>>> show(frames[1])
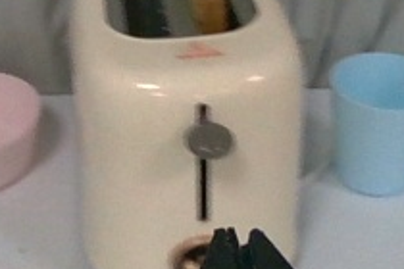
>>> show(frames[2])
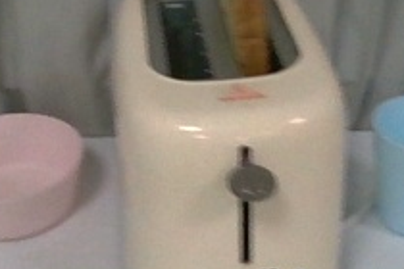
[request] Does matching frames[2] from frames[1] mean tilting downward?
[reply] no
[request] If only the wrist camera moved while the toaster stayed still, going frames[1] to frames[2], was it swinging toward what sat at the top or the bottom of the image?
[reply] the top
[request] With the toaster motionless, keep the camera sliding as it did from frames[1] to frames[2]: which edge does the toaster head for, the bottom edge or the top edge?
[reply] the bottom edge
